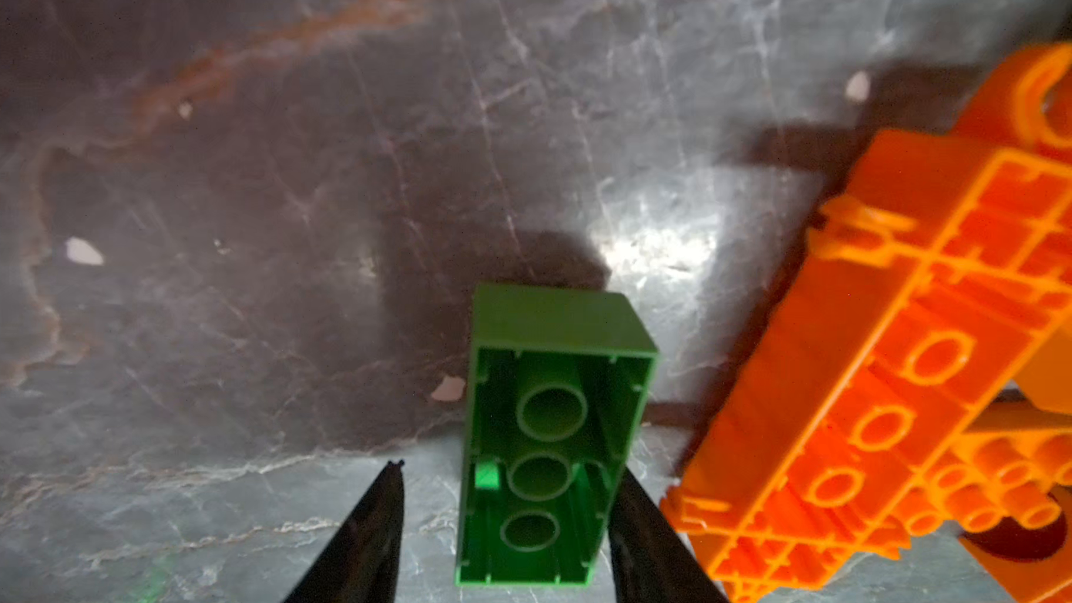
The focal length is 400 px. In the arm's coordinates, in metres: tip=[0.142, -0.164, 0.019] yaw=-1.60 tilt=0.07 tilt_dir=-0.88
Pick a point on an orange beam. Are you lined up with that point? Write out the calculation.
Orange beam: pixel (896, 372)
Spot straight below the gripper: (503, 482)
Offset right in the image ~ 0.072 m
Offset up in the image ~ 0.037 m
Image right, in the arm's axes = (cos(yaw), sin(yaw)) = (cos(-1.60), sin(-1.60)) = (-0.029, -1.000)
Image up, in the arm's axes = (-sin(yaw), cos(yaw)) = (1.000, -0.029)
Move = offset right * image right + offset up * image up = 0.072 * (-0.029, -1.000) + 0.037 * (1.000, -0.029) = (0.035, -0.073) m
Goal = tip + move = (0.142, -0.164) + (0.035, -0.073) = (0.177, -0.237) m
Length of the move = sqrt(0.035**2 + (-0.073)**2) = 0.081 m
Lined up (within 0.02 m)? 0.081 >= 0.02, so no
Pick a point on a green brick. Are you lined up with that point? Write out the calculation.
Green brick: pixel (545, 434)
Spot straight below the gripper: (503, 482)
Offset right in the image ~ 0.007 m
Offset up in the image ~ 0.026 m
Image right, in the arm's axes = (cos(yaw), sin(yaw)) = (cos(-1.60), sin(-1.60)) = (-0.029, -1.000)
Image up, in the arm's axes = (-sin(yaw), cos(yaw)) = (1.000, -0.029)
Move = offset right * image right + offset up * image up = 0.007 * (-0.029, -1.000) + 0.026 * (1.000, -0.029) = (0.026, -0.008) m
Goal = tip + move = (0.142, -0.164) + (0.026, -0.008) = (0.168, -0.172) m
Length of the move = sqrt(0.026**2 + (-0.008)**2) = 0.027 m
Lined up (within 0.02 m)? 0.027 >= 0.02, so no
